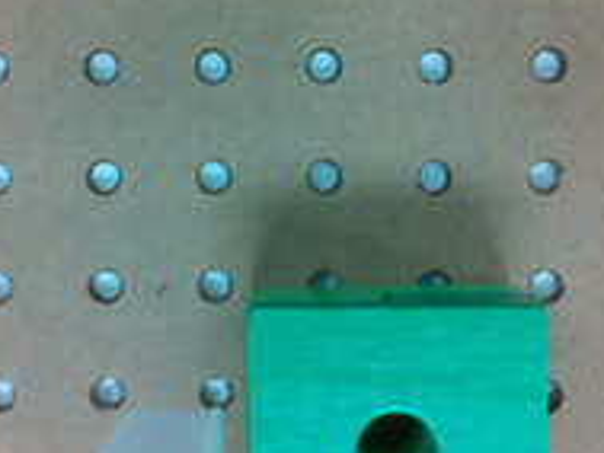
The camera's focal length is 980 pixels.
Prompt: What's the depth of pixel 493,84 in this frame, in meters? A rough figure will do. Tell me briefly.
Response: The scene depth at pixel 493,84 is 0.22 metres.

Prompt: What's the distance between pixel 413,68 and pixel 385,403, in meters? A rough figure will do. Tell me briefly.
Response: As the crow flies, pixel 413,68 to pixel 385,403 is 0.08 metres.

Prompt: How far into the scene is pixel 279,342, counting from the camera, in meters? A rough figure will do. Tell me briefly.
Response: Pixel 279,342 sits 0.20 metres from the camera.

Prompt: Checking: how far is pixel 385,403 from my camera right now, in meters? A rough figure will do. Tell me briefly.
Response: The z-distance from the camera to pixel 385,403 is 0.20 metres.

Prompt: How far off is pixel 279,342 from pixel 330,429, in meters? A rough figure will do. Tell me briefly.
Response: From pixel 330,429 to pixel 279,342 it is 0.02 metres.

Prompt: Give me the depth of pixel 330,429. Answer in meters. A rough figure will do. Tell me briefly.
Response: Pixel 330,429 lies at roughly 0.20 metres from the camera.

